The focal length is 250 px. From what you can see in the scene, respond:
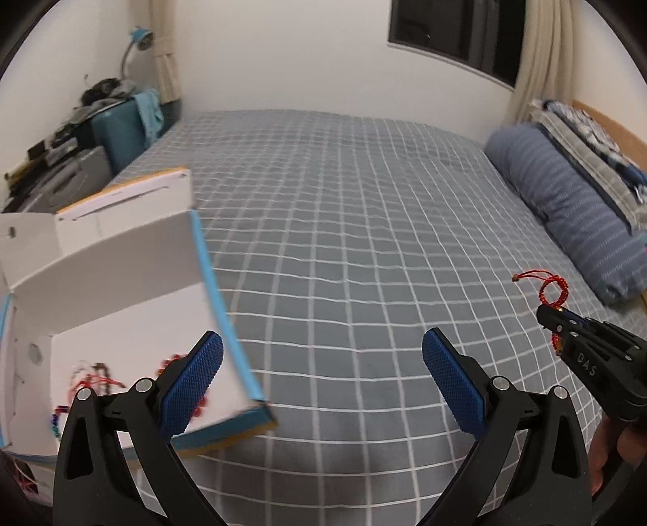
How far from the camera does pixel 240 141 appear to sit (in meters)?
0.78

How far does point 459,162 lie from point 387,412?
946 mm

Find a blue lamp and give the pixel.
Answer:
(140, 41)

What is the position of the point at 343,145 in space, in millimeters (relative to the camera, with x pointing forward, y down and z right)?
(796, -418, 75)

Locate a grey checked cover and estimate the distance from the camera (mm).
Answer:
[344,223], 467 mm

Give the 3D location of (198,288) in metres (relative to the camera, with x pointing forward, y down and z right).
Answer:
(0.319, 0.032, -0.172)

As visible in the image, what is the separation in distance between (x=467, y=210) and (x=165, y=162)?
0.94m

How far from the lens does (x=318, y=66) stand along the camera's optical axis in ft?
2.71

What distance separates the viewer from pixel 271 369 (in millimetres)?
250

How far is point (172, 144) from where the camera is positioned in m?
0.75

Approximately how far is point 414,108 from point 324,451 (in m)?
1.25

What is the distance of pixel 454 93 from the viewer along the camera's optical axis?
840mm

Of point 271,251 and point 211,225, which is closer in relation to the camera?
point 271,251

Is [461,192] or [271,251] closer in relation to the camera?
[271,251]

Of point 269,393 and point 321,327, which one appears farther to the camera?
point 321,327

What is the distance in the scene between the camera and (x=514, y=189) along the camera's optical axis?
0.75 m

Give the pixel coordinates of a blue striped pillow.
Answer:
(566,202)

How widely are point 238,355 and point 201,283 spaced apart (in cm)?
21.7

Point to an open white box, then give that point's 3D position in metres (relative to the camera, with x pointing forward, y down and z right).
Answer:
[134, 320], at (0.265, 0.075, -0.258)

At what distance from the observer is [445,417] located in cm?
21.8

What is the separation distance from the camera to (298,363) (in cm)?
25.8
